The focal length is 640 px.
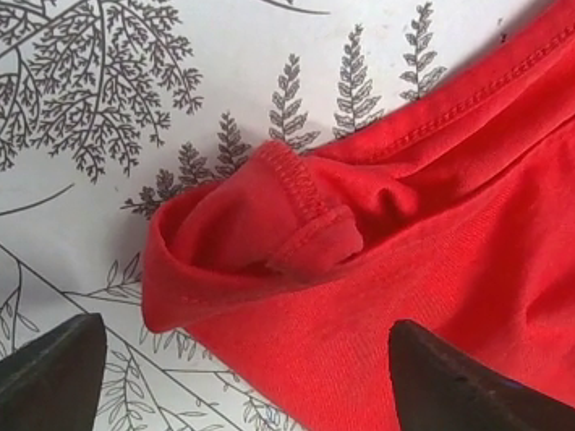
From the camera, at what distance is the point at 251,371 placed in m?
0.19

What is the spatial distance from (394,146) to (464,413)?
9.0 centimetres

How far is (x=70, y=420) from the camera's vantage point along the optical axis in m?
0.12

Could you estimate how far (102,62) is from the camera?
0.445ft

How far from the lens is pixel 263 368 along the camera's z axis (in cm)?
18.8

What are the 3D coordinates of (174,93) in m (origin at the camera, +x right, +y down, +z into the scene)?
(-0.026, -0.028, 0.145)

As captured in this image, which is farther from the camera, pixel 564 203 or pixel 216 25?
pixel 564 203

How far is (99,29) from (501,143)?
11.0cm

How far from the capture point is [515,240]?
0.20 metres

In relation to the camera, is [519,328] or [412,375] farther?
[519,328]

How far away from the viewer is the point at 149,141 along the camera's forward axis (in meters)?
0.15

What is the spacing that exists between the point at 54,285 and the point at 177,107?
0.05 metres

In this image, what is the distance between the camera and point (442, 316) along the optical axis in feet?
0.68

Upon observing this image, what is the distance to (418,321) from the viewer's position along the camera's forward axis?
8.05 inches

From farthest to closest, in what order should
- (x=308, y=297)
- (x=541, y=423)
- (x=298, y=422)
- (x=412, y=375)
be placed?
(x=298, y=422)
(x=308, y=297)
(x=412, y=375)
(x=541, y=423)

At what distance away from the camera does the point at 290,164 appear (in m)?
0.14

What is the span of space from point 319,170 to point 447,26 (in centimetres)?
5.4

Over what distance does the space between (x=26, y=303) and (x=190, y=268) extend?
45 millimetres

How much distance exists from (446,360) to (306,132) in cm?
7.3

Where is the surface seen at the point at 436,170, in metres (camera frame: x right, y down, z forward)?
(0.040, -0.012, 0.176)

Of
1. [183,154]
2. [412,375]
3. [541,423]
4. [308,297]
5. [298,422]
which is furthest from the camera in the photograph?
[298,422]

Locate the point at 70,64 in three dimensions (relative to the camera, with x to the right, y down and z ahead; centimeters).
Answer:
(-4.6, -3.2, 13.3)
